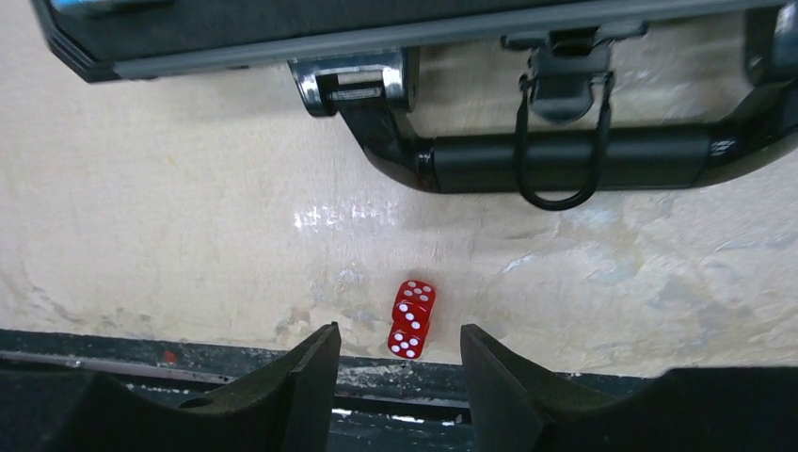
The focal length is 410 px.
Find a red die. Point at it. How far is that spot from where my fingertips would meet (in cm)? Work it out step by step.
Where the fingertips would meet: pixel (399, 332), depth ≈ 14.6 cm
Red die: pixel (406, 339), depth ≈ 19.6 cm
Ahead = object depth - fingertip depth = 19.6 - 14.6 = 5.0 cm
Right of the fingertips ≈ 0.2 cm
Down from the fingertips ≈ 1.6 cm
Straight-line distance = √(ahead² + right² + down²) = √(5.0² + 0.2² + 1.6²) = 5.3 cm
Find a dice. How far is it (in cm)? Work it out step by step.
Pixel: (414, 301)
Edges: (402, 357), (419, 281)
Size in pixels = √((419 - 402)² + (357 - 281)²) = 78 px
Physical size ≈ 3.9 cm
Distance = focal length × physical size / size in pixels = 410 × 3.9 / 78 = 20.5 cm
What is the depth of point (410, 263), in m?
0.198
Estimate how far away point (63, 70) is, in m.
0.201
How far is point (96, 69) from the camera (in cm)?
13.5
